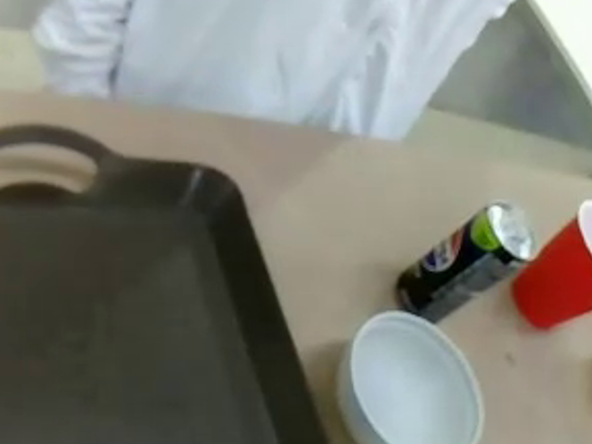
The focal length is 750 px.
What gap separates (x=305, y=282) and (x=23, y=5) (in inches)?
63.08

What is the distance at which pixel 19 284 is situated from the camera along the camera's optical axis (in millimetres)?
421

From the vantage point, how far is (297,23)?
60.9cm

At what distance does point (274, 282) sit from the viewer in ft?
1.744

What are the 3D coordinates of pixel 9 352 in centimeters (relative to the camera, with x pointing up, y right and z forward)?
(-6.8, -16.2, 39.3)

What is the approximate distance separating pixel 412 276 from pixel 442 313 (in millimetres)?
39

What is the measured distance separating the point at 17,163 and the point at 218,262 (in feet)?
0.502

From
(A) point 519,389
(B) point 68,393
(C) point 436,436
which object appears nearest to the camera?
(B) point 68,393

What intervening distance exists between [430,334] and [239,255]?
0.482 feet

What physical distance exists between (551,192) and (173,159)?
0.500 meters

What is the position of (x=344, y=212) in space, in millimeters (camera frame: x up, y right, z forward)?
(8, 40, 617)

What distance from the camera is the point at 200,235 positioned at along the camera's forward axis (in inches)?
20.40

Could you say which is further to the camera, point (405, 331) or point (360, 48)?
point (360, 48)

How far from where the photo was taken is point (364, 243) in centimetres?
61.1

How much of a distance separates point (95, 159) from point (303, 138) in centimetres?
21.7

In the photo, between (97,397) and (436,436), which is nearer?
(97,397)

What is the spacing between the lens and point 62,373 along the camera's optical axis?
0.404 meters

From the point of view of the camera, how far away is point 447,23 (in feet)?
2.126

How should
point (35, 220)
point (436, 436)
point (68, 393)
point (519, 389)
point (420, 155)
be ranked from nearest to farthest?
point (68, 393)
point (35, 220)
point (436, 436)
point (519, 389)
point (420, 155)

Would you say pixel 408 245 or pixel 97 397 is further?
pixel 408 245

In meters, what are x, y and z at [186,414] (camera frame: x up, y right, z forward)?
(-0.112, -0.067, 0.431)

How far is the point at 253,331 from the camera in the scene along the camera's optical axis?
1.593 ft

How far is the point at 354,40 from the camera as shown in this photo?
0.635 meters
